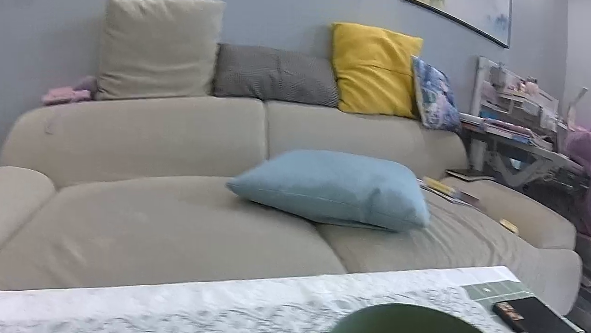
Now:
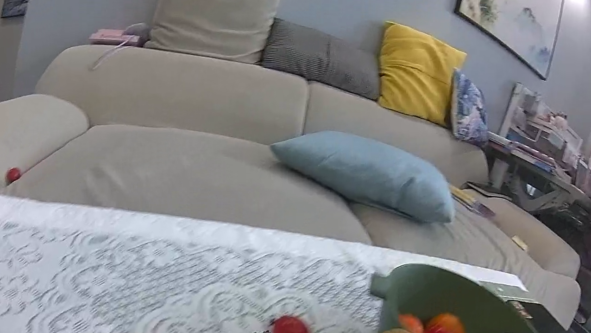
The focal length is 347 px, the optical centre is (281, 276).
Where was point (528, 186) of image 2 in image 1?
[511, 160]
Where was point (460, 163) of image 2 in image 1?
[435, 152]
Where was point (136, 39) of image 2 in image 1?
[86, 93]
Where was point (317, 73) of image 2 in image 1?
[271, 92]
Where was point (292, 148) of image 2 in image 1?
[249, 182]
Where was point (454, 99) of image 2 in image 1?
[417, 88]
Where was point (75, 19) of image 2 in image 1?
[25, 83]
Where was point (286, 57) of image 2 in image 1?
[237, 82]
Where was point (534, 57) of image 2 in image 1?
[492, 27]
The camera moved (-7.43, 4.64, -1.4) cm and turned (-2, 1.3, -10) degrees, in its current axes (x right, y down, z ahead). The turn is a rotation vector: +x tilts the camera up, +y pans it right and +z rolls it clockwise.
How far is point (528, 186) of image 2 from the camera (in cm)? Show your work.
Same point in image 1: (511, 160)
Lens distortion: too large to triangulate
Depth by eye: about 138.0 cm
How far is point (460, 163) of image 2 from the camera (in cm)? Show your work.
Same point in image 1: (435, 152)
Lens distortion: too large to triangulate
Depth by eye: about 137.9 cm
